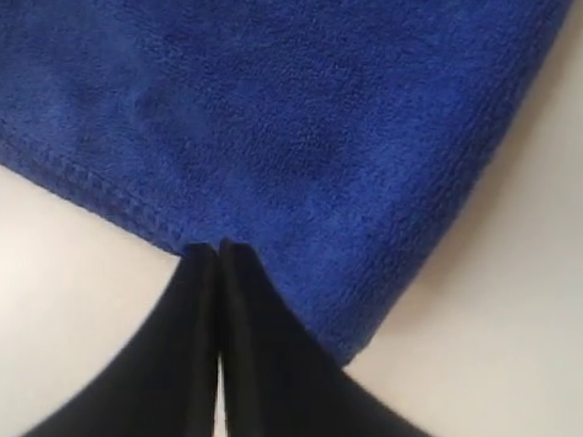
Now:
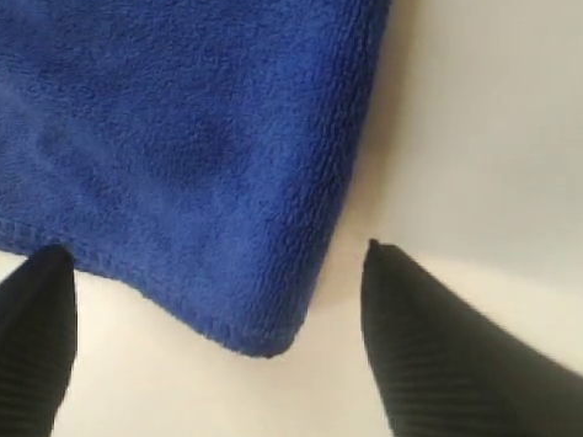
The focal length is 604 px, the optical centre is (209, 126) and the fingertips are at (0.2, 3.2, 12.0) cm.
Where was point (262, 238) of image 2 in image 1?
[359, 251]
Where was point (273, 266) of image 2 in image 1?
[366, 281]
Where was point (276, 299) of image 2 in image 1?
[359, 313]
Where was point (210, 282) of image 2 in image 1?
[292, 280]
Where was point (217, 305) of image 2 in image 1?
[296, 303]
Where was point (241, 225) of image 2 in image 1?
[335, 234]
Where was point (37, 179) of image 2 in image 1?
[125, 137]
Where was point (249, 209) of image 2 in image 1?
[346, 221]
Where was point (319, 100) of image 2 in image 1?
[452, 136]
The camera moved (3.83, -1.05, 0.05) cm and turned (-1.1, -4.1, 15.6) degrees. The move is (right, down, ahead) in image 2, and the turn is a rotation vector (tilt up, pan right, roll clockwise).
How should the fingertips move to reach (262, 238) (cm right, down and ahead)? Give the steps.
Same point in image 1: (359, 251)
Lens distortion: small
Corrected for the turn = (359, 251) rotated by (1.1, 4.1, -15.6) degrees = (432, 190)
Disparity in x = 432 − 262 = 170 px
Pixels from centre = 432 − 209 = 223 px
Depth = (focal length × move right − pixels from centre × move ahead) ÷ disparity = (604 × 3.83 − 223 × 0.05) ÷ 170 = (2313.32 − 11.15) ÷ 170 = 2302.17 ÷ 170 = 13.5 cm
Right of the camera = (x − centre x) × depth ÷ focal length = (262 − 209) × 13.5 ÷ 604 = 1.2 cm
Down from the camera = (y − centre y) × depth ÷ focal length = (238 − 126) × 13.5 ÷ 604 = 2.5 cm
From the fingertips = (right, down, depth) − fingertips = (1.2, 2.5, 13.5) − (0.2, 3.2, 12.0) = (1.0, -0.7, 1.5) cm
If I closed now, would that point be between the fingertips? no
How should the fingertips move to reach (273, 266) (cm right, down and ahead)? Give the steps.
Same point in image 1: (366, 281)
Lens distortion: small
Corrected for the turn = (366, 281) rotated by (1.1, 4.1, -15.6) degrees = (447, 218)
Disparity in x = 447 − 273 = 174 px
Pixels from centre = 447 − 209 = 238 px
Depth = (focal length × move right − pixels from centre × move ahead) ÷ disparity = (604 × 3.83 − 238 × 0.05) ÷ 174 = (2313.32 − 11.9) ÷ 174 = 2301.42 ÷ 174 = 13.2 cm
Right of the camera = (x − centre x) × depth ÷ focal length = (273 − 209) × 13.2 ÷ 604 = 1.4 cm
Down from the camera = (y − centre y) × depth ÷ focal length = (266 − 126) × 13.2 ÷ 604 = 3.1 cm
From the fingertips = (right, down, depth) − fingertips = (1.4, 3.1, 13.2) − (0.2, 3.2, 12.0) = (1.2, -0.1, 1.2) cm
If I closed now, would that point be between the fingertips? maybe
